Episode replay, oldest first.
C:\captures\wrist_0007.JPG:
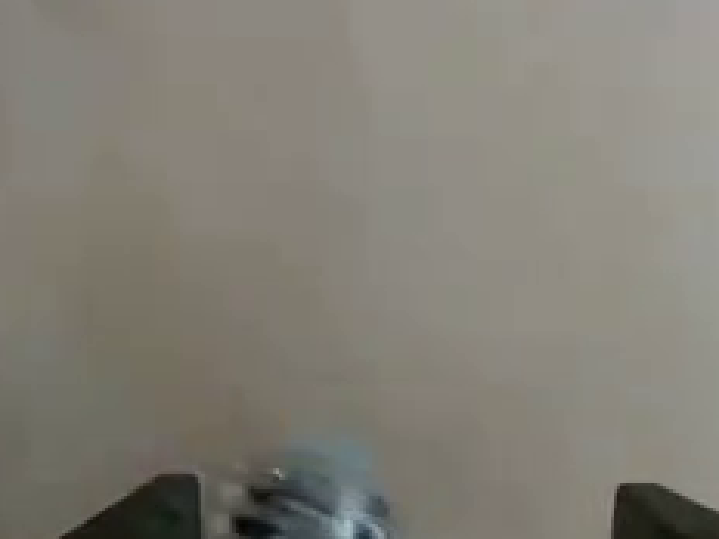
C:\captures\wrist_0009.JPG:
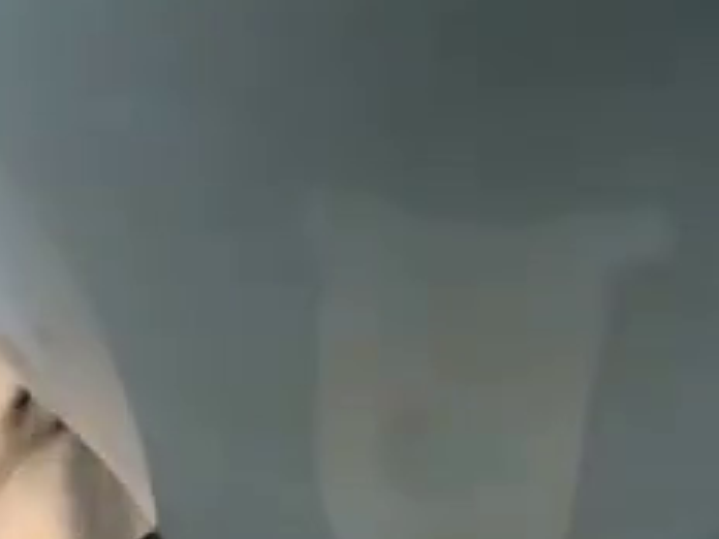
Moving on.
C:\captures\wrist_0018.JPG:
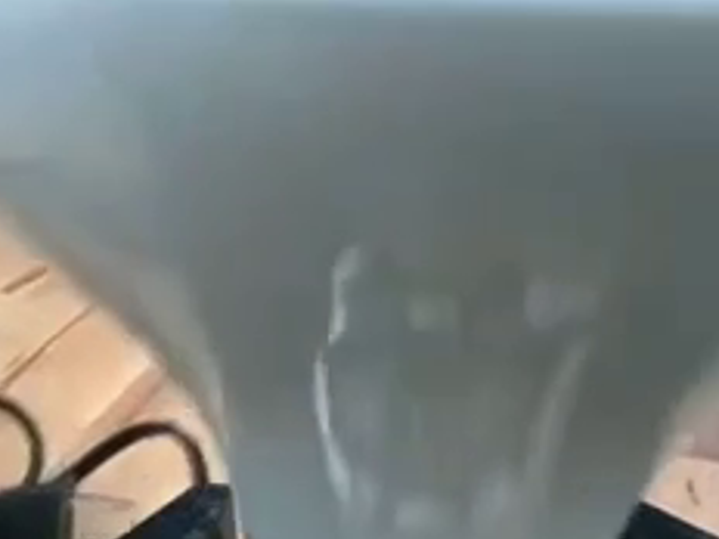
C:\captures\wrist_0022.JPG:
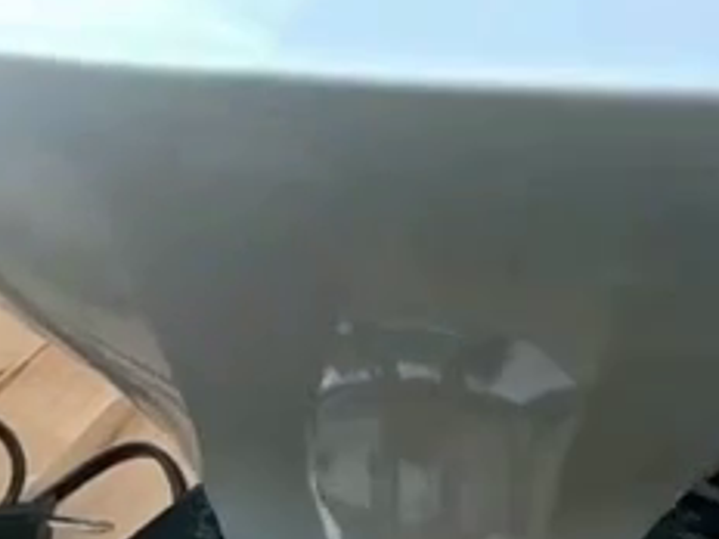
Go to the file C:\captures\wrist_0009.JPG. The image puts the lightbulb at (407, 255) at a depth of 5.2 cm.
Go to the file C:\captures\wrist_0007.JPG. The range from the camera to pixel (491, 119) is 13.9 cm.
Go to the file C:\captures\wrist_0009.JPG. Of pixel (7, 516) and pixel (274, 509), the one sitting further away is pixel (7, 516).
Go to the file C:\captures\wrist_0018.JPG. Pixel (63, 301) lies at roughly 41.7 cm from the camera.
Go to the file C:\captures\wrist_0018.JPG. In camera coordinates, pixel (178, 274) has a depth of 6.2 cm.
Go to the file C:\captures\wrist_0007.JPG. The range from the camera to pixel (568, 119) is 14.1 cm.
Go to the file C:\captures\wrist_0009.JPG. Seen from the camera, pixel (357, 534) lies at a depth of 6.1 cm.
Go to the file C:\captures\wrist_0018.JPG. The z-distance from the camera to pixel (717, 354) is 6.4 cm.
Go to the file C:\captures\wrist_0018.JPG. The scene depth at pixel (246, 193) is 5.6 cm.
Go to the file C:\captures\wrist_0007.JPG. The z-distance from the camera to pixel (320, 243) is 13.3 cm.
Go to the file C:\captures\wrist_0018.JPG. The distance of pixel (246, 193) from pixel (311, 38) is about 1.0 cm.
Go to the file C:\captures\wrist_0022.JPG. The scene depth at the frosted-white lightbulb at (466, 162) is 4.9 cm.
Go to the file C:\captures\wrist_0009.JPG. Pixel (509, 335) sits 5.4 cm from the camera.
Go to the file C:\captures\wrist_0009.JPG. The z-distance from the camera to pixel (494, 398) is 5.6 cm.
